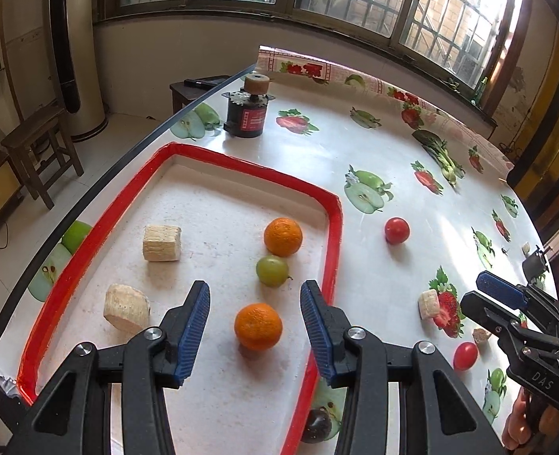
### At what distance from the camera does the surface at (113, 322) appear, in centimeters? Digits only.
13.8

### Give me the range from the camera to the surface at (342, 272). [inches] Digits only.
9.4

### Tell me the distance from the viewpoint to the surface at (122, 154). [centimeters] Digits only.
130.9

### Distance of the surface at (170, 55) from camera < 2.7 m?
yes

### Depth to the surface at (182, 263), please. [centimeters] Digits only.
20.1

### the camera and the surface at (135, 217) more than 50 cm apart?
no

